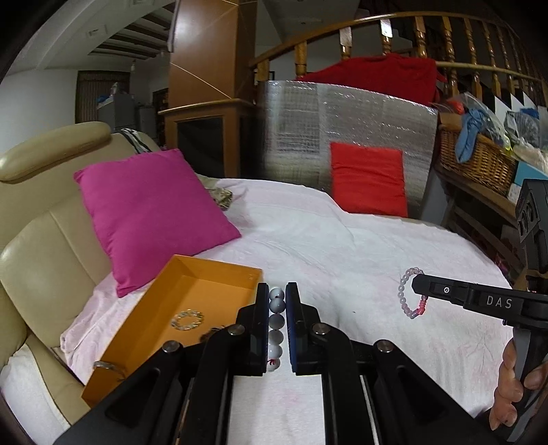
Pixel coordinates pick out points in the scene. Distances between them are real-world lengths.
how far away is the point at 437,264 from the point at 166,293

Somewhere around 0.725 m.

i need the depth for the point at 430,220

I'd estimate 1.120 m.

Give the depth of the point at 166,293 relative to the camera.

That's 0.386 m.

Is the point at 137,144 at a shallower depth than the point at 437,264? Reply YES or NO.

NO

